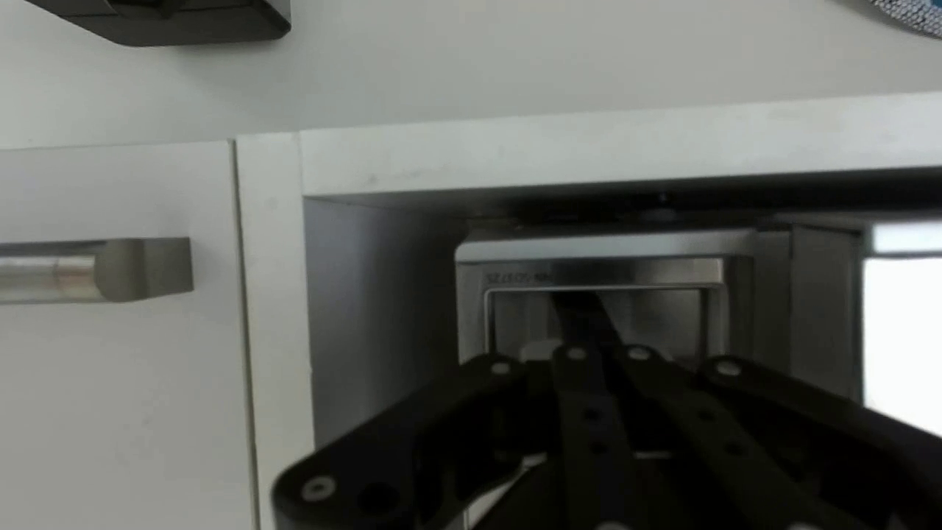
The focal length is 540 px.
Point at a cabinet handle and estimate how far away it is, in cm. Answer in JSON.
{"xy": [96, 271], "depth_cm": 13.0}
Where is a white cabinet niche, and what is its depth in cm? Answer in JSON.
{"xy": [346, 308], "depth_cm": 19.0}
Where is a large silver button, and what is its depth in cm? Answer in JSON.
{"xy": [665, 319], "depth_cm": 15.6}
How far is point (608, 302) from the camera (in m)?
0.16
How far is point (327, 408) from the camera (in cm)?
17.1
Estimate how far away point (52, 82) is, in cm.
57.2
